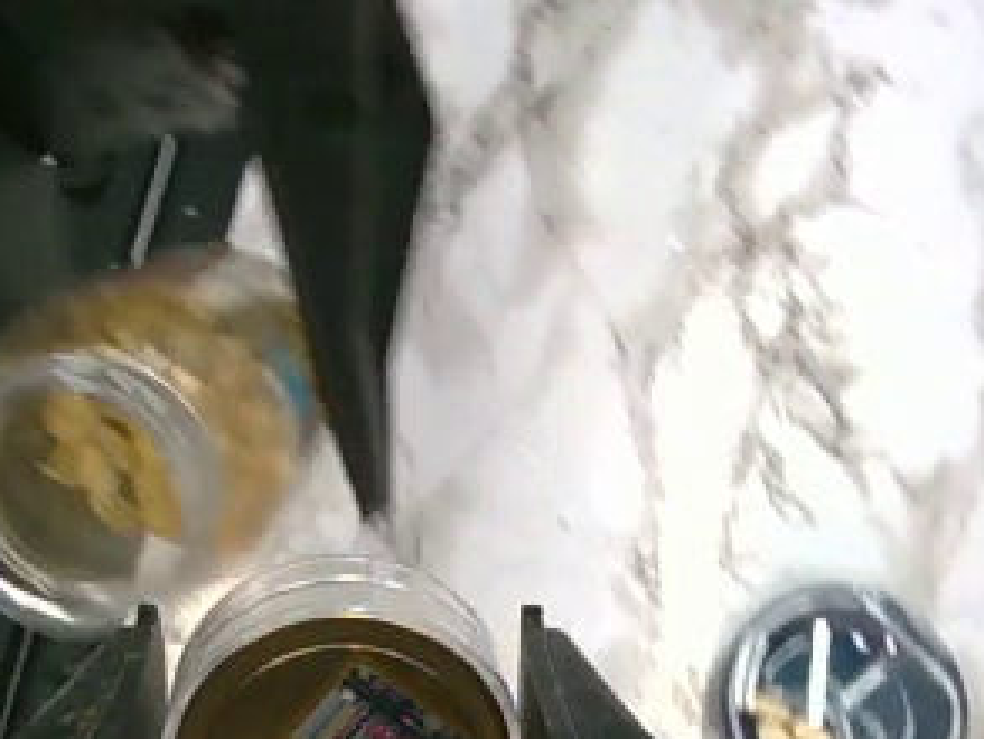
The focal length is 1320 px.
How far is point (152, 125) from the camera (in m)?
0.248
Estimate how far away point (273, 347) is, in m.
0.211
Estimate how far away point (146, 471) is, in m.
0.171
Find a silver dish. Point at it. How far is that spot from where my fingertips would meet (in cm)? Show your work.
Where the fingertips would meet: at (351, 665), depth ≈ 14.9 cm
Silver dish: at (908, 680), depth ≈ 40.6 cm
Forward = object depth - fingertip depth = 40.6 - 14.9 = 25.7 cm
Right of the fingertips ≈ 16.1 cm
Down from the fingertips ≈ 3.9 cm
Distance = sqrt(forward^2 + right^2 + down^2) = sqrt(25.7^2 + 16.1^2 + 3.9^2) = 30.6 cm
